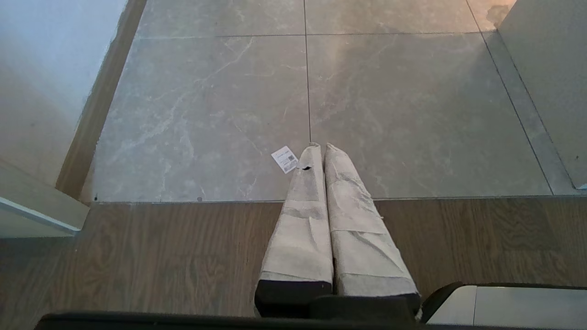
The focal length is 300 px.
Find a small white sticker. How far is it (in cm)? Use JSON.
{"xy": [286, 159], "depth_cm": 82.7}
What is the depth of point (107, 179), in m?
0.796
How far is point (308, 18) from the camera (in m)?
1.115
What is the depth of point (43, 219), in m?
0.658
